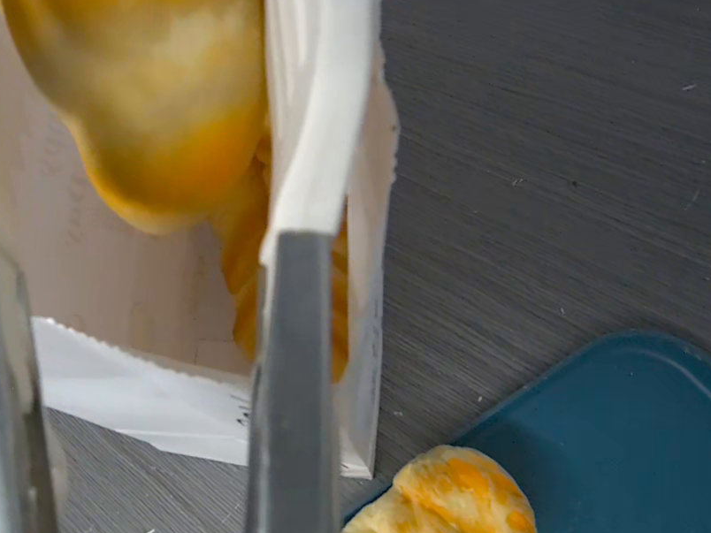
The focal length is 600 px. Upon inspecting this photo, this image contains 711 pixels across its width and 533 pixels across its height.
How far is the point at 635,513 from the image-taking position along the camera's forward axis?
0.333 m

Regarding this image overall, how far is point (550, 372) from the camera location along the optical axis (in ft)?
1.148

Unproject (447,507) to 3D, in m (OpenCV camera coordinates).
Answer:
(0.037, 0.104, 0.295)

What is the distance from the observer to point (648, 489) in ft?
1.105

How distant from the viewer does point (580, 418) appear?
34.8cm

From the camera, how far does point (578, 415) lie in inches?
13.71

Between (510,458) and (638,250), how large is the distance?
0.127 metres

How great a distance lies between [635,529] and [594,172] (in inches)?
7.02

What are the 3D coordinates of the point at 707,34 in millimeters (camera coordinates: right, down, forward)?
(185, -122, 424)

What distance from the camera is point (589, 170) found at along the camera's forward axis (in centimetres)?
39.9

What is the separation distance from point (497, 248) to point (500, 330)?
4.5cm

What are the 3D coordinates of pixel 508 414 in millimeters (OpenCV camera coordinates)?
(73, 73, 349)

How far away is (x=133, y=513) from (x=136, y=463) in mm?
28

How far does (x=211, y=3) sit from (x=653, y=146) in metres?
0.351

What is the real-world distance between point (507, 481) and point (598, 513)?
5.9cm

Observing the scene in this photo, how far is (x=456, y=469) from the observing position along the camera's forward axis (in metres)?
0.304

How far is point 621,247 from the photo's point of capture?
38.3 cm

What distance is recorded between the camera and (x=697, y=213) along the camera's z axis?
388 millimetres
